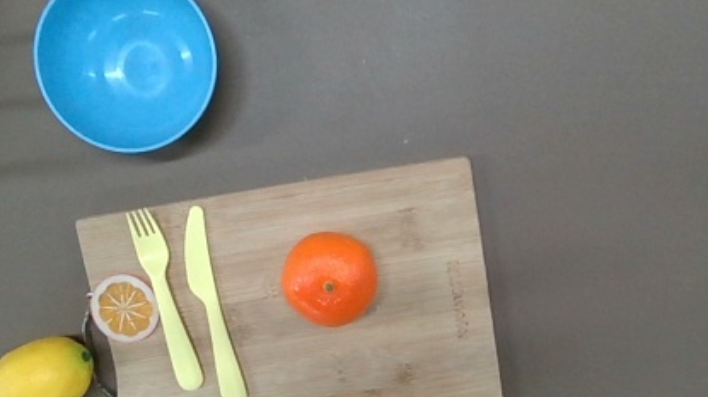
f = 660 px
Would the blue bowl at (125, 53) sit on the left once the photo is rotated through 180 degrees?
No.

A tally swapped the sizes of the two items. Which item, the blue bowl at (125, 53) or the orange at (330, 273), did it record as the large one?
The orange.

